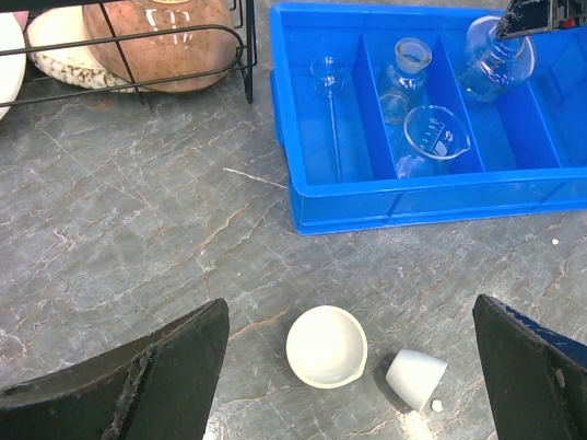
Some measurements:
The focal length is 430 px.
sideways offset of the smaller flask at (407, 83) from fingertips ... Right by 5 cm.
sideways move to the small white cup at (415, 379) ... Right by 5 cm.
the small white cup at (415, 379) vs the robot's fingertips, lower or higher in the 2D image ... Lower.
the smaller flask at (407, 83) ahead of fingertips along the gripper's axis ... 30 cm.
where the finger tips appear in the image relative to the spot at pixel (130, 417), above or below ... Above.
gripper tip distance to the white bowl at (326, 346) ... 21 cm.
